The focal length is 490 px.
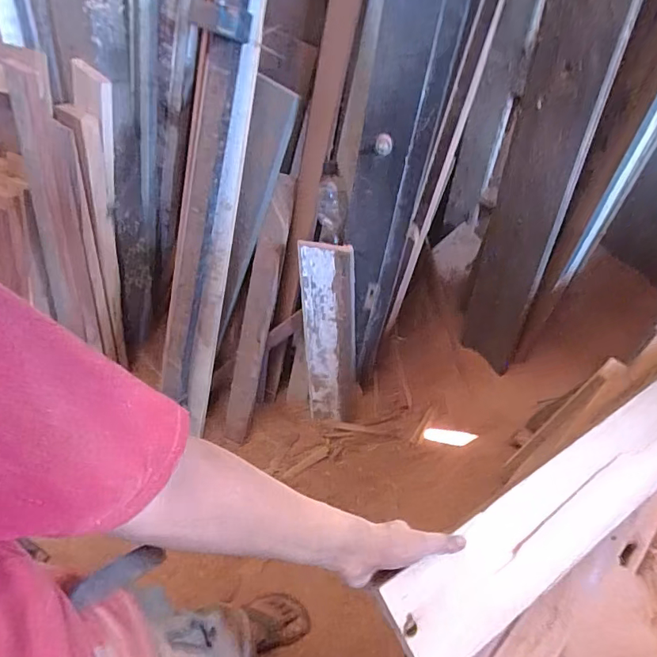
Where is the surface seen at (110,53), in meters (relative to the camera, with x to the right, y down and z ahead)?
(-0.544, -0.686, 1.217)

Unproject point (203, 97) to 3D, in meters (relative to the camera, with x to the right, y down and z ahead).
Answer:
(-0.280, -0.519, 1.099)

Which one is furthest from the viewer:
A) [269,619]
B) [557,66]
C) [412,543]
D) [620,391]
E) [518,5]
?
[269,619]

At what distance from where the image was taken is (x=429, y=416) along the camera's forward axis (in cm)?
153.5

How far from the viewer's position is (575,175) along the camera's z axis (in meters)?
1.070

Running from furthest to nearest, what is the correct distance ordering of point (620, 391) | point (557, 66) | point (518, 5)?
point (518, 5) > point (557, 66) > point (620, 391)

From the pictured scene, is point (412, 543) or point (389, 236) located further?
point (389, 236)

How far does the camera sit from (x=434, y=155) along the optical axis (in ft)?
3.652

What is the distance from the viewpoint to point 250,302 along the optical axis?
1.381 metres

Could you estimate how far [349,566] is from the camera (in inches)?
19.45

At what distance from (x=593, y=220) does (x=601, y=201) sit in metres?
0.055

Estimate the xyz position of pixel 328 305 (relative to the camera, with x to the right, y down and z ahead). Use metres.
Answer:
(-0.001, -0.059, 1.270)

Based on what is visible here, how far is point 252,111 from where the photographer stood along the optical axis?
113.7cm

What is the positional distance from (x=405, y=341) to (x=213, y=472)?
4.126 feet

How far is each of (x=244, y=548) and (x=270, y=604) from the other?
3.249 feet

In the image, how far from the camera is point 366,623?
126.5 cm

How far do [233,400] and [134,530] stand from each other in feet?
3.525

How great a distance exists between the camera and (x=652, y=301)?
5.054ft

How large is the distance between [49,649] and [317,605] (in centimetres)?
114.5

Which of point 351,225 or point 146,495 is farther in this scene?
point 351,225

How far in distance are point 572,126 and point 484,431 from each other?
868mm

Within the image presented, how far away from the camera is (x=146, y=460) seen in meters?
0.290

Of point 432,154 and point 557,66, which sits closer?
point 557,66
